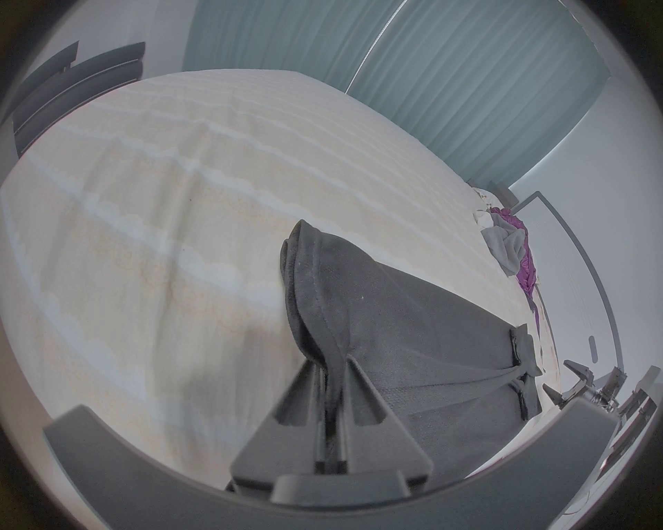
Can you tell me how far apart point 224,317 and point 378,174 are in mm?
285

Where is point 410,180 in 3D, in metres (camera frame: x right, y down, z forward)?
(0.162, -0.174, 0.329)

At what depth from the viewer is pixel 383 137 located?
1.476ft

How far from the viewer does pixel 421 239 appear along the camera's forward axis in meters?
0.222

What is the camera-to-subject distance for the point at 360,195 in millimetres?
204

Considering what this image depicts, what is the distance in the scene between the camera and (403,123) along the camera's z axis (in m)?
1.106

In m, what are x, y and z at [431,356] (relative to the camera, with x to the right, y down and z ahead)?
(0.088, 0.079, 0.133)

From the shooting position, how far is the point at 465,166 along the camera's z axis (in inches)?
47.85

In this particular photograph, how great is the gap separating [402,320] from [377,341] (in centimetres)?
3.2

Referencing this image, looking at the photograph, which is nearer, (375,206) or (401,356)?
(401,356)

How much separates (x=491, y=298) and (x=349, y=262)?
0.327 meters

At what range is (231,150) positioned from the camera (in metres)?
0.147

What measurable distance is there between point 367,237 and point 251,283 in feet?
0.374

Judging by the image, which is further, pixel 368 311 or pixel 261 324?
pixel 368 311

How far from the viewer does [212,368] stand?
72mm

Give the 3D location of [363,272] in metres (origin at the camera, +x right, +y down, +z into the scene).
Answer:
(0.024, 0.005, 0.133)

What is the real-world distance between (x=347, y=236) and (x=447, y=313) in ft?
0.436

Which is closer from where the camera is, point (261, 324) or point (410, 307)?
point (261, 324)

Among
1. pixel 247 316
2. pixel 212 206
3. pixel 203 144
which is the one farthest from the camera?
pixel 203 144

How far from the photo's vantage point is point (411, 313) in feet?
0.466

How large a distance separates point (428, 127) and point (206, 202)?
1.654m

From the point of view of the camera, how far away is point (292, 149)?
19.2cm

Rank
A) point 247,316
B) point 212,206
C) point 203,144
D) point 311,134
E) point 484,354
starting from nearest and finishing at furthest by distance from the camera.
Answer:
point 247,316
point 212,206
point 203,144
point 484,354
point 311,134
